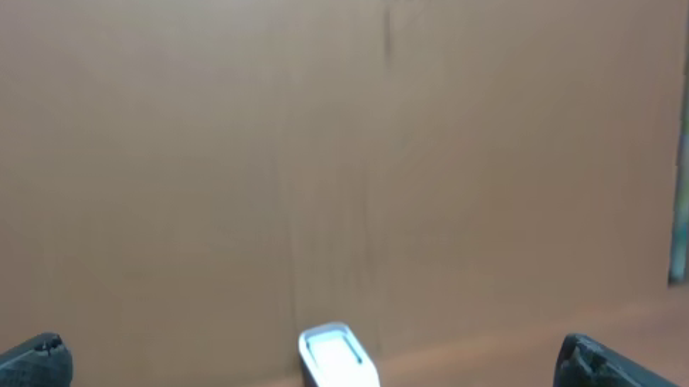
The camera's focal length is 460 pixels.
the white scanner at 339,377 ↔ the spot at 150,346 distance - 0.309 m.
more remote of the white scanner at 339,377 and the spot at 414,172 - The spot at 414,172.
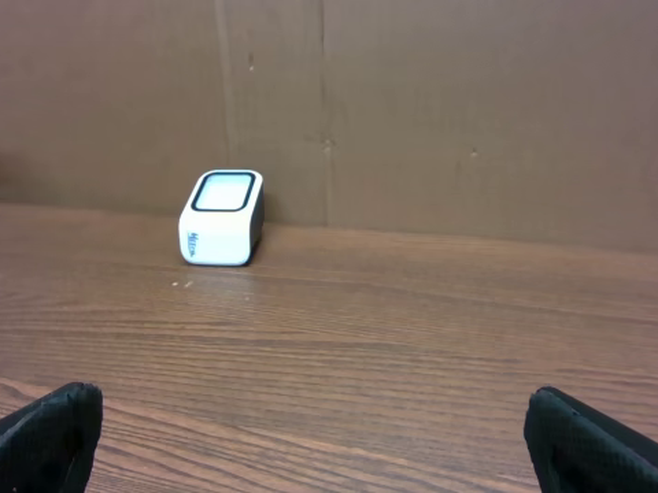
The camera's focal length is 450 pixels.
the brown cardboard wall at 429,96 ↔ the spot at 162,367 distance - 0.430 m.
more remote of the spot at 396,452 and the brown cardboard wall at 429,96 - The brown cardboard wall at 429,96.
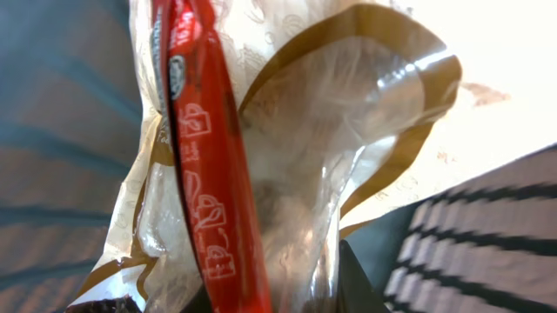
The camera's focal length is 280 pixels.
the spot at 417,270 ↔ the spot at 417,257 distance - 0.013 m.
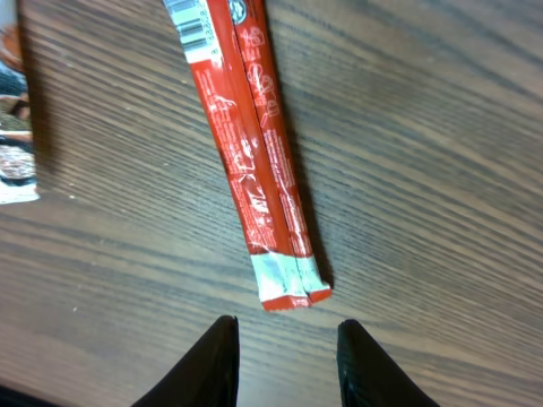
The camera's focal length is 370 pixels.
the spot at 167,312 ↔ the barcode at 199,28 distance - 0.152 m.
